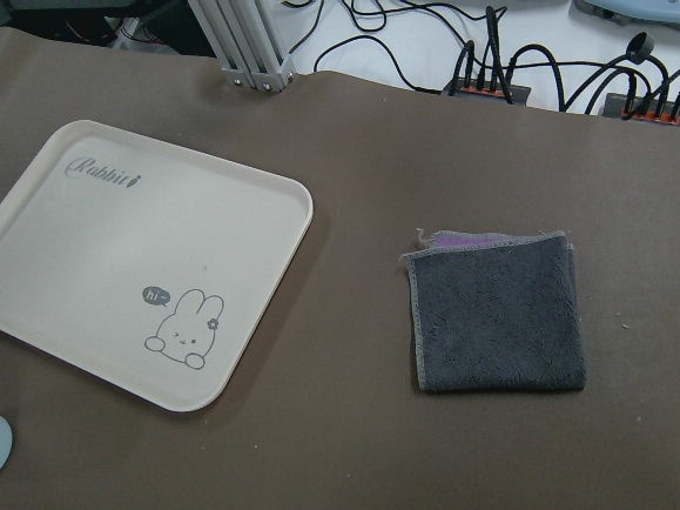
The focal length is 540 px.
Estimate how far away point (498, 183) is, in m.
0.472
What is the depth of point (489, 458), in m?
0.383
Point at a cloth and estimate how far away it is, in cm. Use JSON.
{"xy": [495, 294], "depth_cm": 42.2}
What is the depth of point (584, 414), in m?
0.385
